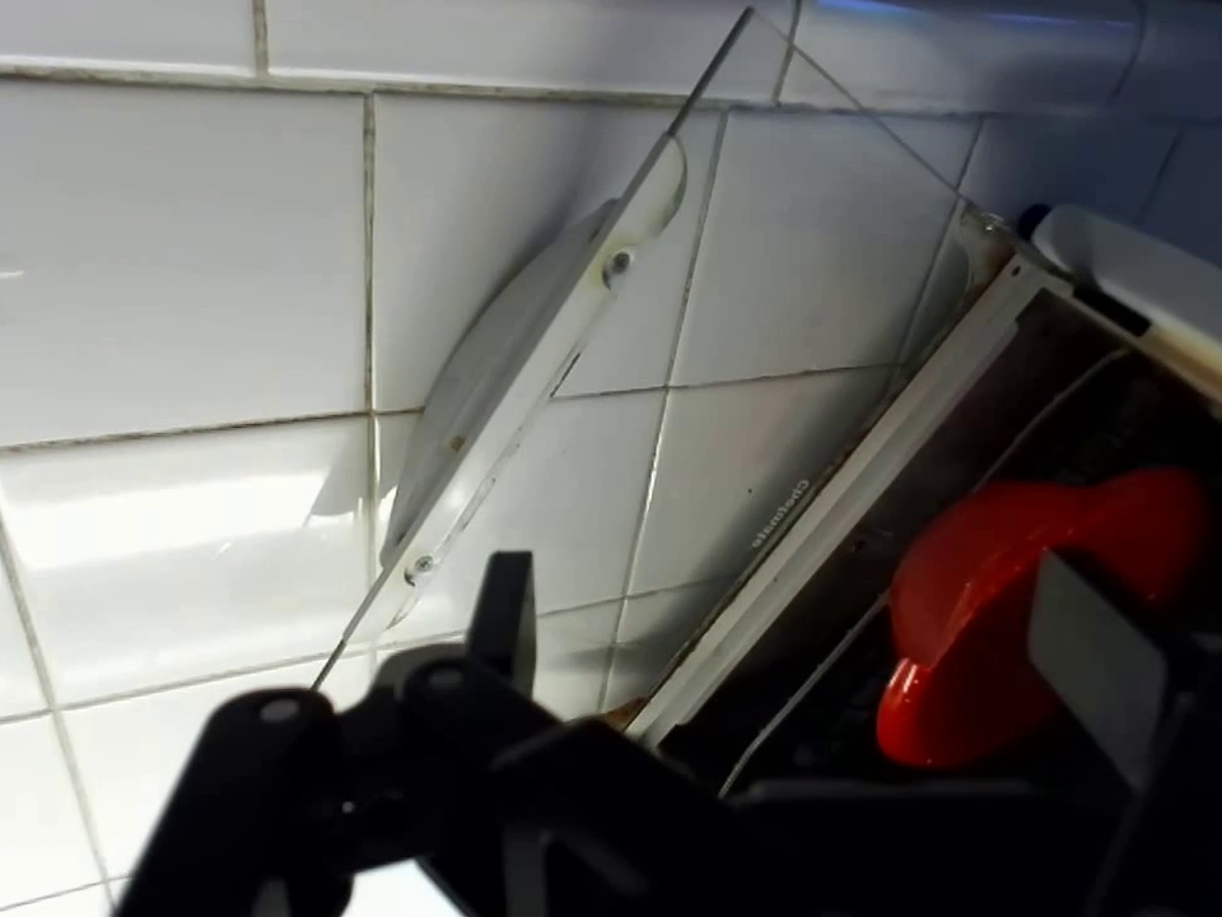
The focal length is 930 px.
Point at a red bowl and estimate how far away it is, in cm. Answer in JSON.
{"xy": [970, 661], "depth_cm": 33.5}
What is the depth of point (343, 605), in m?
0.36
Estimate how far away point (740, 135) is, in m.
0.30
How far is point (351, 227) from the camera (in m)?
0.27
